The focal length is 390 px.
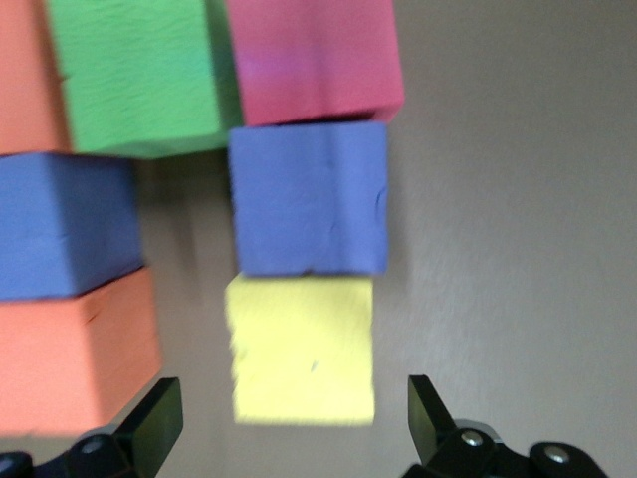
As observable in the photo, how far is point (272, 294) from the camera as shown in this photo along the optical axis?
0.15 m

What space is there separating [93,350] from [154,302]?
54mm

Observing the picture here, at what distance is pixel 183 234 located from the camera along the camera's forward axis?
0.711ft

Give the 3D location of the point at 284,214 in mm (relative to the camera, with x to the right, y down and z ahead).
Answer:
(-14, -10, 150)

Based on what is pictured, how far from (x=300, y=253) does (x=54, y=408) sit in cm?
13.4

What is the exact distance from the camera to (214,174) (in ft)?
0.69

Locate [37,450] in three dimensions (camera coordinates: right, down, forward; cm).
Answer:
(-18.3, 13.6, 24.7)

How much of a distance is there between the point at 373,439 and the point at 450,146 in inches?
6.80

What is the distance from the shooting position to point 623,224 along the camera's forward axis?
0.652 feet

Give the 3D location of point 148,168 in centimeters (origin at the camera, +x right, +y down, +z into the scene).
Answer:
(-9.5, -4.0, 21.2)

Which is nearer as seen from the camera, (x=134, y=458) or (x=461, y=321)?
(x=134, y=458)

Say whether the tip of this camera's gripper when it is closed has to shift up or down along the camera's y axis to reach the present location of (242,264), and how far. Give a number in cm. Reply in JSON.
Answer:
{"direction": "up", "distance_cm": 5.0}

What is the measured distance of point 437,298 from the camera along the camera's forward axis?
211 mm

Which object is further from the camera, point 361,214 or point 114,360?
point 114,360

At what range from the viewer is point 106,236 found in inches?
7.52

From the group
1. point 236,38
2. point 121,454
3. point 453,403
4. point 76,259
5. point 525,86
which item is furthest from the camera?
point 453,403

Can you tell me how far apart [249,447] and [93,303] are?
0.13m

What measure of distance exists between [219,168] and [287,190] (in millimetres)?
77

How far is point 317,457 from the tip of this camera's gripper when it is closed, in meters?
0.10

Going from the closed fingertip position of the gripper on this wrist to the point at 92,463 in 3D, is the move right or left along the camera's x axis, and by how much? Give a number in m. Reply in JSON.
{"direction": "left", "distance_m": 0.047}

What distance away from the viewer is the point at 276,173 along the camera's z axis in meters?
0.15

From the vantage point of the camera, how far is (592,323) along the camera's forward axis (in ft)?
0.68

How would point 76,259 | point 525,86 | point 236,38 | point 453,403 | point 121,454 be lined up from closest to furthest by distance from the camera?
point 121,454
point 236,38
point 76,259
point 525,86
point 453,403

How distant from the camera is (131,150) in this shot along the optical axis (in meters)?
0.17

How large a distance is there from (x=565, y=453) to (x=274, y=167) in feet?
0.41

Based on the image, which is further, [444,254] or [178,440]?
[178,440]

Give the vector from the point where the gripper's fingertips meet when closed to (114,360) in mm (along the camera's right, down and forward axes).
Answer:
(-90, -1, 23)
